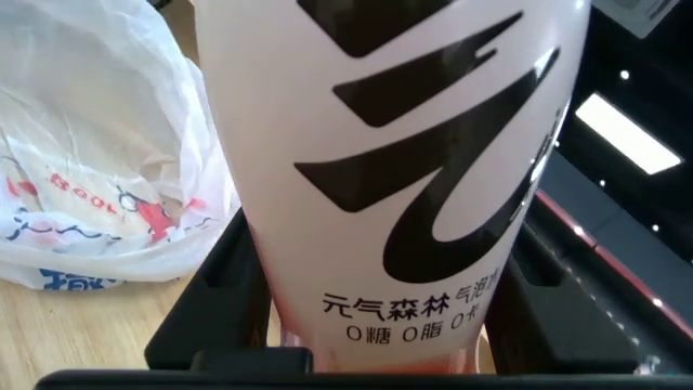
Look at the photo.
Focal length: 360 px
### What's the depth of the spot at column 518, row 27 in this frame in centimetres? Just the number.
4.6

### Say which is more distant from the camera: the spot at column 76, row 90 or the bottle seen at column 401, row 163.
spot at column 76, row 90

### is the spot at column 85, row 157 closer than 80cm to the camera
yes

